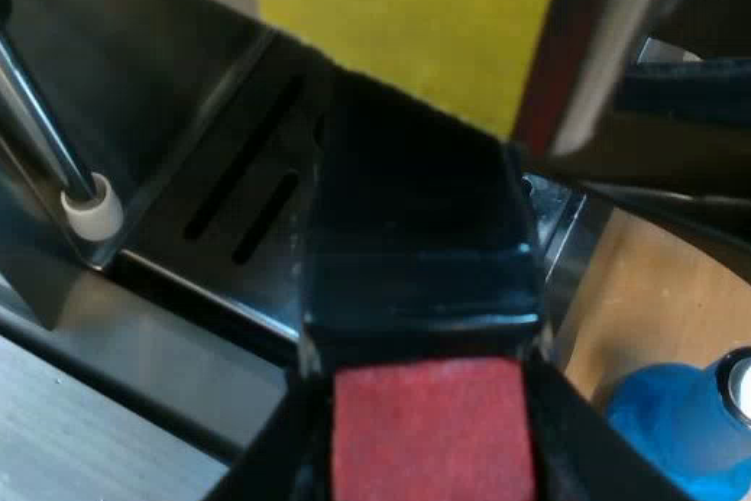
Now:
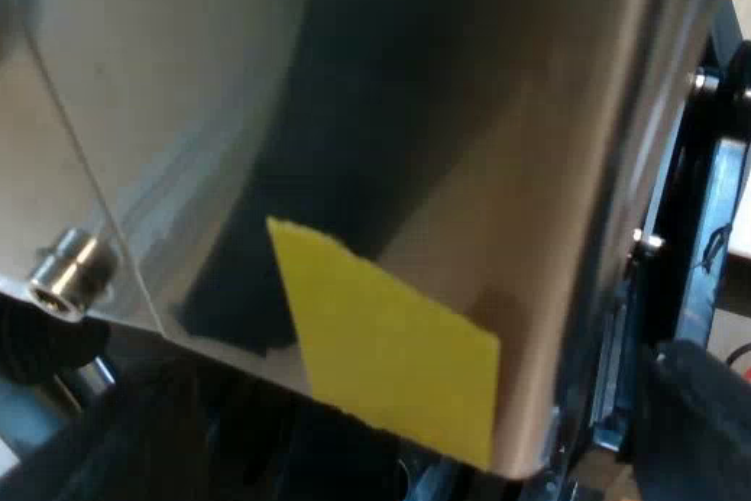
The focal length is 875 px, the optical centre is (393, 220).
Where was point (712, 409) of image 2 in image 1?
on the gripper
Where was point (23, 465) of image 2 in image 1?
on the gripper
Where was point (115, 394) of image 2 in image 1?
on the gripper
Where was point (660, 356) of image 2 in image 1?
on the gripper
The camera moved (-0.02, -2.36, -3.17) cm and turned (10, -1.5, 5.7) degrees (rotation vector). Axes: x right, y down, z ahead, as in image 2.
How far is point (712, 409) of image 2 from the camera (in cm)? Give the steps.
In image 1: it moves with the camera, so can't triangulate
Estimated depth: about 9.5 cm
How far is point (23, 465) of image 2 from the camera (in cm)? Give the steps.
In image 1: it moves with the camera, so can't triangulate
Estimated depth: about 8.9 cm
